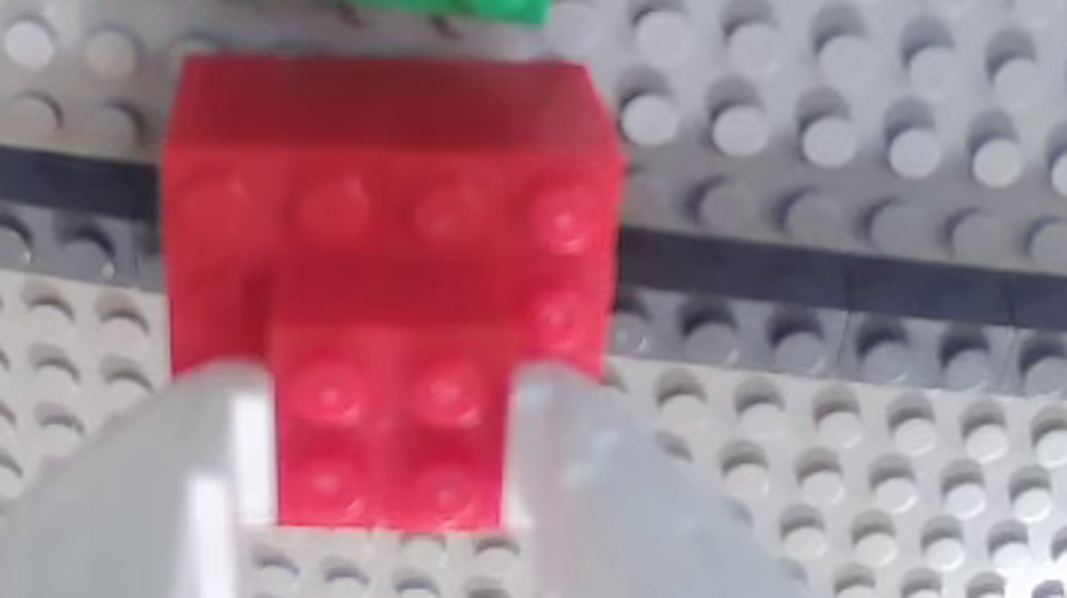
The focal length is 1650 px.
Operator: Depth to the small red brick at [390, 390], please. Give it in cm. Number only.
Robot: 11.6
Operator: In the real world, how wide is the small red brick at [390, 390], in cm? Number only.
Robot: 3.4
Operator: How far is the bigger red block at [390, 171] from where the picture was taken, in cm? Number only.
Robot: 12.0
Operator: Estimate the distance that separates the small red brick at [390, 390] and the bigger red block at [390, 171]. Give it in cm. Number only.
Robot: 1.6
